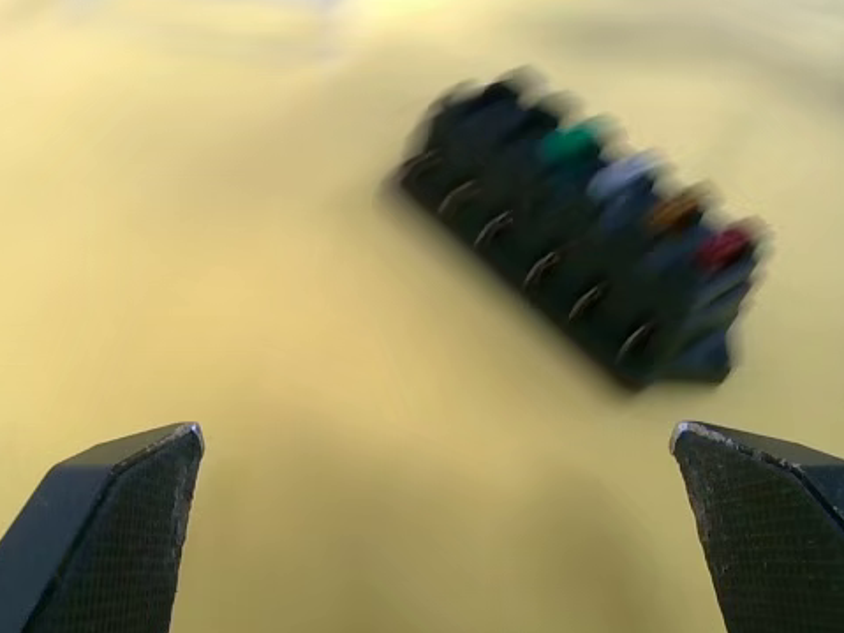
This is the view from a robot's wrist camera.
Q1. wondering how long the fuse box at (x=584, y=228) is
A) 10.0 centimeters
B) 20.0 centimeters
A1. A

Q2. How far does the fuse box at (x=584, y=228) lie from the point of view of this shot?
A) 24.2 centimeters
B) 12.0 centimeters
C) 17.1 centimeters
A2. C

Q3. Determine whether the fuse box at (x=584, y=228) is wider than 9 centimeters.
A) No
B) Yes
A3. A

